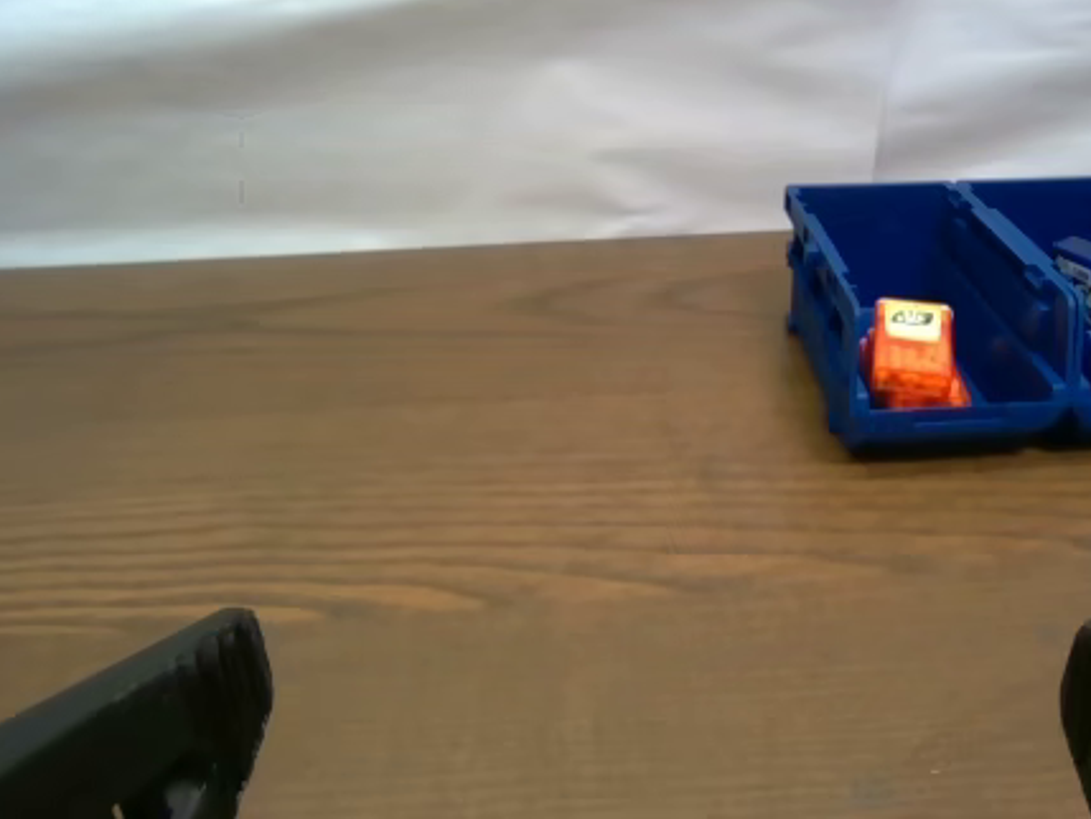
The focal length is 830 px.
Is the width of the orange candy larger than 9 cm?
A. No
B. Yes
A
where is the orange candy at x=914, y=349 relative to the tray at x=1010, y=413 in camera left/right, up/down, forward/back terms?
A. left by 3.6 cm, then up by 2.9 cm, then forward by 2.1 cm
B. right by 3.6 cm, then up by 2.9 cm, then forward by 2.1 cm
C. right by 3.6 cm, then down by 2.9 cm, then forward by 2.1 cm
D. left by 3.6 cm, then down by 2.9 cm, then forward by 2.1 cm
A
